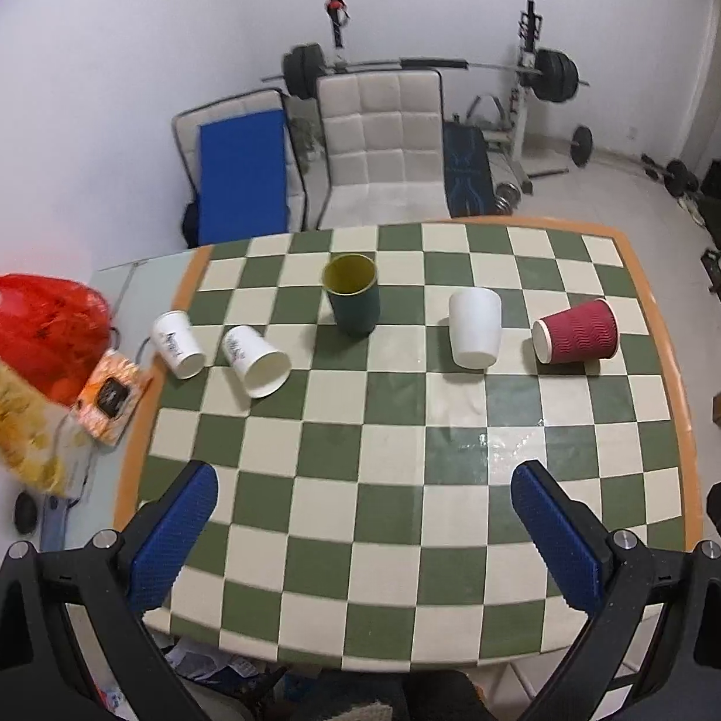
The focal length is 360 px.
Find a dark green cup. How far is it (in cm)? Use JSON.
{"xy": [348, 278], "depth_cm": 47.9}
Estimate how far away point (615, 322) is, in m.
0.393
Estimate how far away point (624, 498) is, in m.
0.361
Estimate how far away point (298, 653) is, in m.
0.320
